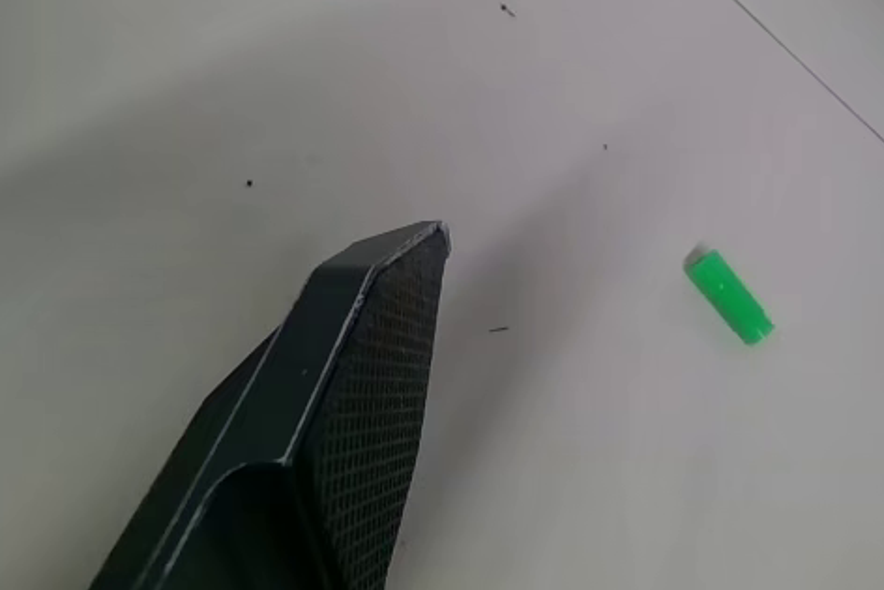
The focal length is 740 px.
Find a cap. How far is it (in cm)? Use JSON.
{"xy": [727, 295], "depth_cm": 22.1}
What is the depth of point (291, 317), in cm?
6.9
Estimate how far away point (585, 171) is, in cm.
22.8
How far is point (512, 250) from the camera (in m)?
0.202
